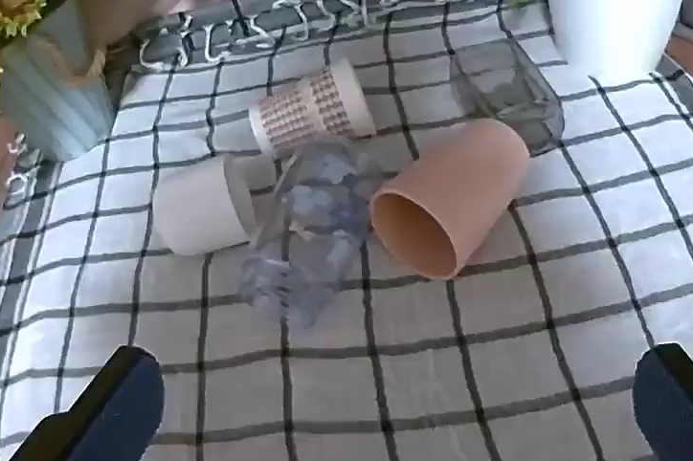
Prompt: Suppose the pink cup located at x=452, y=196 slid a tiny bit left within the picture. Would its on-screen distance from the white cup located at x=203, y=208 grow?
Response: no

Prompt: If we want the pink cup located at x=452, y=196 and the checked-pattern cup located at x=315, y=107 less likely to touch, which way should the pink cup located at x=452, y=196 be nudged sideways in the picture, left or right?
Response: right

